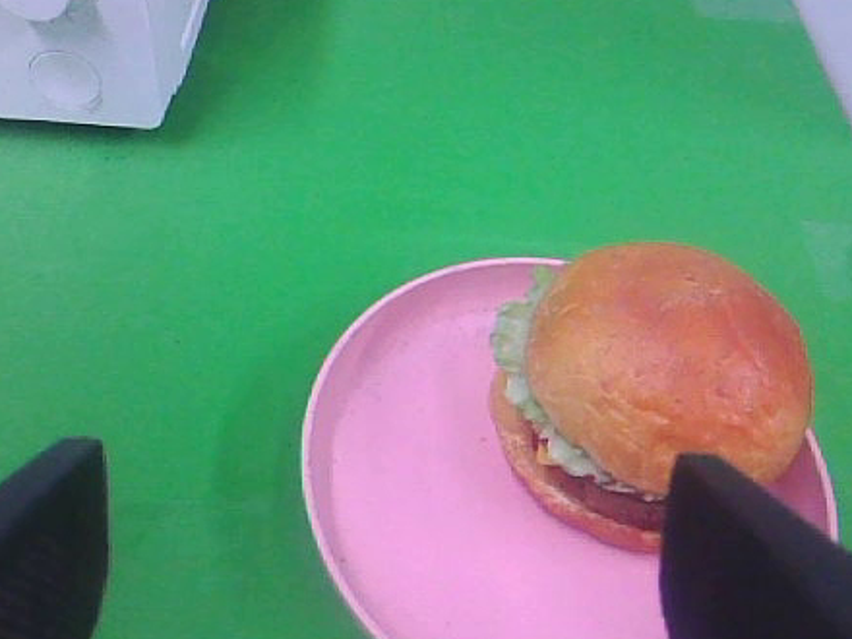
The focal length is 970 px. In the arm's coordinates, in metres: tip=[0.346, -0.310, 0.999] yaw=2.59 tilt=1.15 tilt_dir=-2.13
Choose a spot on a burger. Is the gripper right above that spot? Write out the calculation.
Burger: pixel (657, 366)
Going straight down, the gripper lands: below the picture
Gap right in the picture ≈ 0.092 m
Gap up in the picture ≈ 0.140 m
Picture right, in the arm's axes = (cos(yaw), sin(yaw)) = (cos(2.59), sin(2.59)) = (-0.852, 0.524)
Picture up, in the arm's axes = (-sin(yaw), cos(yaw)) = (-0.524, -0.852)
Move = gap right × picture right + gap up × picture up = 0.092 × (-0.852, 0.524) + 0.140 × (-0.524, -0.852) = (-0.152, -0.071) m
Target = tip + move = (0.346, -0.310) + (-0.152, -0.071) = (0.194, -0.381) m
Distance to move = √((-0.152)² + (-0.071)²) = 0.168 m
Lined up (within 0.02 m)? 0.168 ≥ 0.02, so no
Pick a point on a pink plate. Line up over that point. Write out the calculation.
Pink plate: pixel (417, 490)
Going straight down, the gripper lands: below the picture
Gap right in the picture ≈ 0.015 m
Gap up in the picture ≈ 0.145 m
Picture right, in the arm's axes = (cos(yaw), sin(yaw)) = (cos(2.59), sin(2.59)) = (-0.852, 0.524)
Picture up, in the arm's axes = (-sin(yaw), cos(yaw)) = (-0.524, -0.852)
Move = gap right × picture right + gap up × picture up = 0.015 × (-0.852, 0.524) + 0.145 × (-0.524, -0.852) = (-0.089, -0.116) m
Target = tip + move = (0.346, -0.310) + (-0.089, -0.116) = (0.257, -0.426) m
Distance to move = √((-0.089)² + (-0.116)²) = 0.146 m
Lined up already (within 0.02 m)? 0.146 ≥ 0.02, so no
